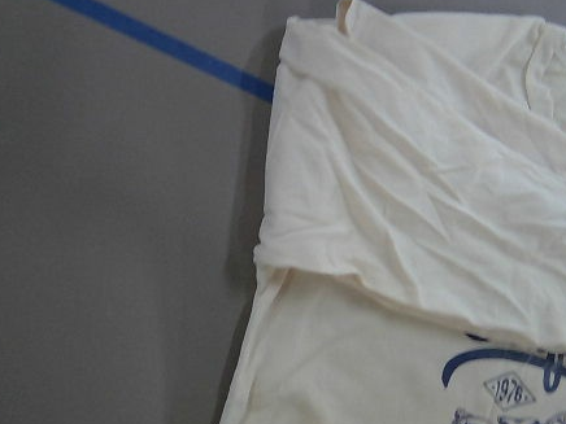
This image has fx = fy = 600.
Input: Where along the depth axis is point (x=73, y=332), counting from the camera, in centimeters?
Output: I'd say 28.9 cm.
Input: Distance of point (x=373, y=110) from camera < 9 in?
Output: no
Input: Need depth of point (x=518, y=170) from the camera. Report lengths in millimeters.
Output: About 379 mm from the camera.
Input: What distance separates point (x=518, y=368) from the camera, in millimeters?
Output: About 370 mm from the camera.
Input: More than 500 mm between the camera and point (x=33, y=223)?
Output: no
